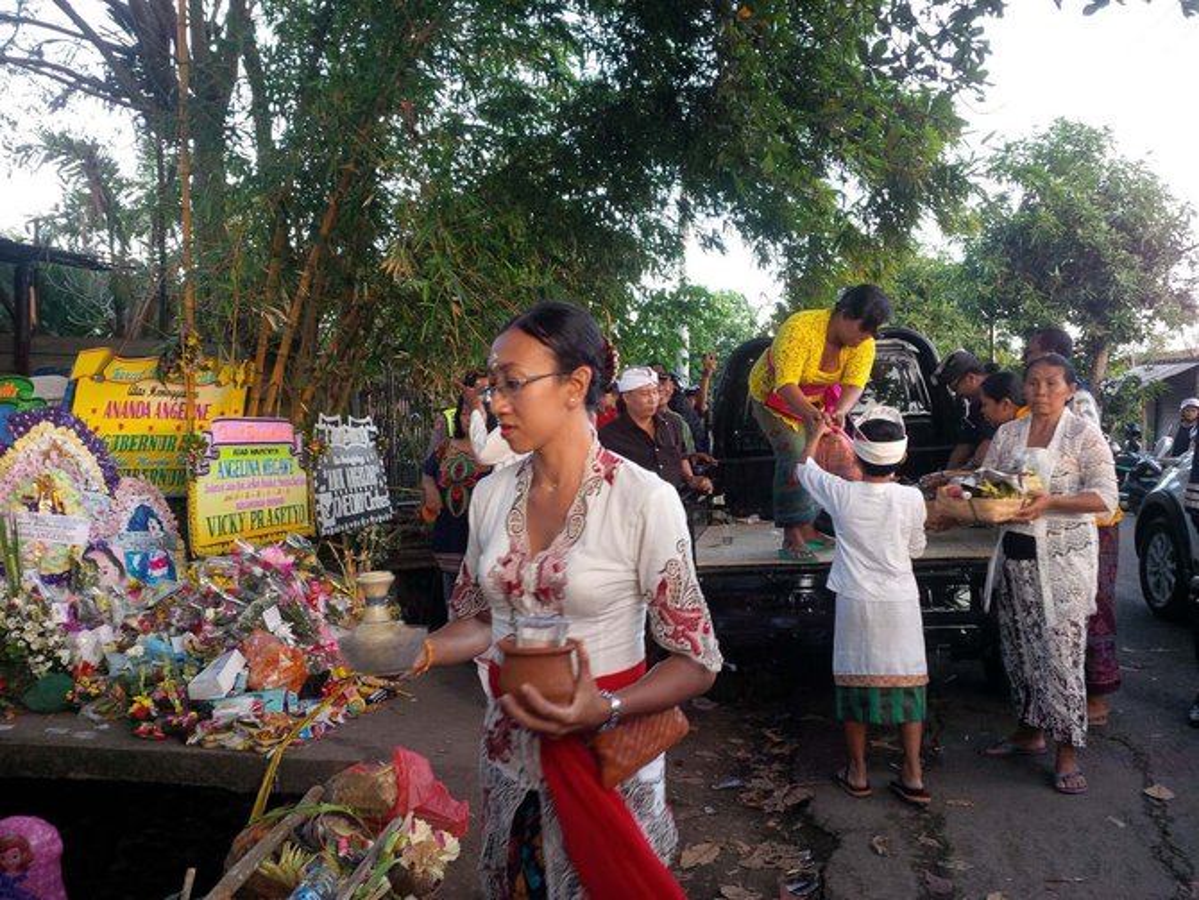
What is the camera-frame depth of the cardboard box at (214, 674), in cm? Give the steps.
Opposite edges: (190, 699), (241, 653)
Actual span across the line of sight ≈ 31.3 cm
Apparent span = √((241 - 190)² + (699 - 653)²) = 69 px
Focal length ≈ 960 px
Depth = focal length × actual span / apparent span = 960 × 31.3 / 69 = 435.5 cm
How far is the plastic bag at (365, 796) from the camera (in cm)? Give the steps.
Opposite edges: (324, 796), (397, 795)
Actual span across the line of sight ≈ 23.7 cm
Apparent span = √((397 - 324)² + (796 - 795)²) = 73 px
Depth = focal length × actual span / apparent span = 960 × 23.7 / 73 = 311.7 cm
